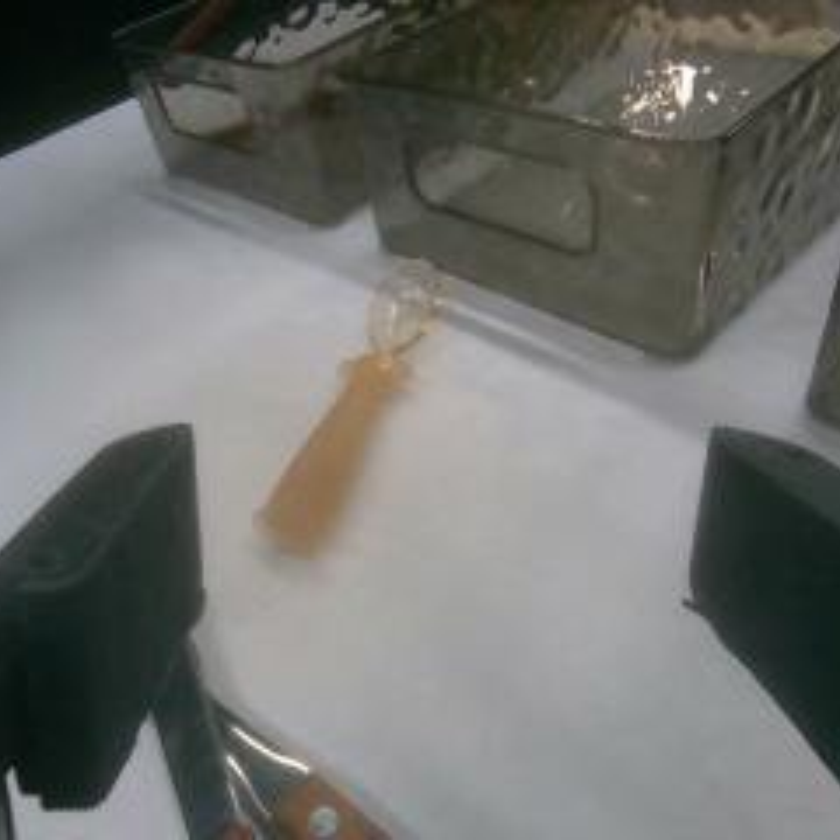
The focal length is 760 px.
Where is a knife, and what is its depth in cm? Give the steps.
Position in the image: (222, 806)
Edges: (167, 757), (220, 740)
Size in the image = √((220 − 167)² + (757 − 740)²) = 56 px
Actual size ≈ 1.3 cm
Depth = focal length × actual size ÷ size in the image = 760 × 1.3 ÷ 56 = 17.6 cm
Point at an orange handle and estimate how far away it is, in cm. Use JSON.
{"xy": [309, 498], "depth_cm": 22.3}
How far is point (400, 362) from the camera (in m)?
0.262
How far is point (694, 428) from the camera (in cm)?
23.0
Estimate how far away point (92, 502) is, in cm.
7.9
